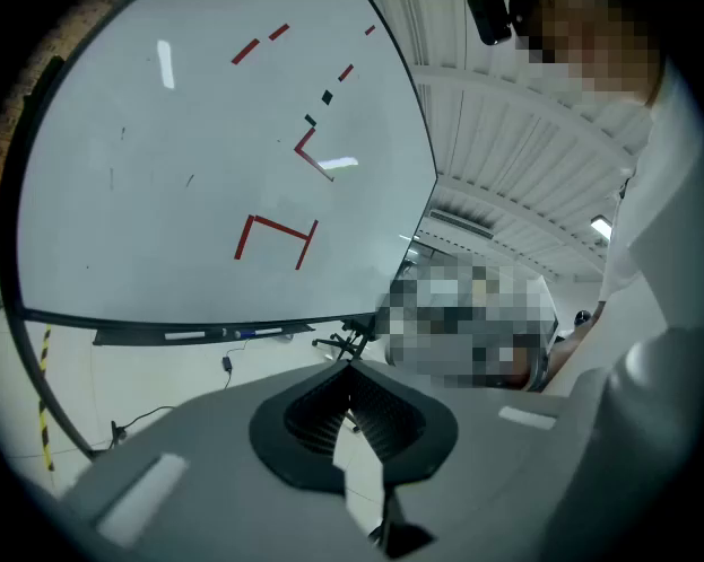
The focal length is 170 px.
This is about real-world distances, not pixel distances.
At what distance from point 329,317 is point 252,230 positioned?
392 mm

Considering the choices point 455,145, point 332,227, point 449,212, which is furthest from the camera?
point 449,212

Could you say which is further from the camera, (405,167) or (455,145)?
(455,145)

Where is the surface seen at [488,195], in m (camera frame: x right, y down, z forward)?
(2.151, -1.341, 2.089)

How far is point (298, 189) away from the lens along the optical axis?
0.299m

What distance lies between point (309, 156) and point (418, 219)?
2.472 ft

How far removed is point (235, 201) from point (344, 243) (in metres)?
0.300

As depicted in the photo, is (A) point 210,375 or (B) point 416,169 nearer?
(B) point 416,169

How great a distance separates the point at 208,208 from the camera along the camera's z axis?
0.637ft

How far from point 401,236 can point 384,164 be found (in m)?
0.376

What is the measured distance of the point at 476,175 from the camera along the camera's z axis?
1.903 metres

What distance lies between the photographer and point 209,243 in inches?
8.51

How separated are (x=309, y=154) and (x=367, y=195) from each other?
8.95 inches

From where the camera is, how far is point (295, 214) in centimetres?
32.0

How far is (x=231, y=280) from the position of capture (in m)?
0.269

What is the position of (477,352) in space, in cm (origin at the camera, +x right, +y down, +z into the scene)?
(9.0, 5.2, 10.1)

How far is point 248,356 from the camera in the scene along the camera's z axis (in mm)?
1318

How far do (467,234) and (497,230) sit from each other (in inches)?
27.06

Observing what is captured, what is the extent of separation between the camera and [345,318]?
0.681 metres

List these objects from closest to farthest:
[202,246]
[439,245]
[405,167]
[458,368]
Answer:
1. [458,368]
2. [202,246]
3. [405,167]
4. [439,245]

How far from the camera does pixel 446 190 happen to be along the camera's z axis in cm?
256.2

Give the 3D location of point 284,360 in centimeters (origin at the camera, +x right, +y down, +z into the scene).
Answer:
(-68.1, 80.4, 155.9)

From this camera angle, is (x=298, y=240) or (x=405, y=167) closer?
(x=298, y=240)
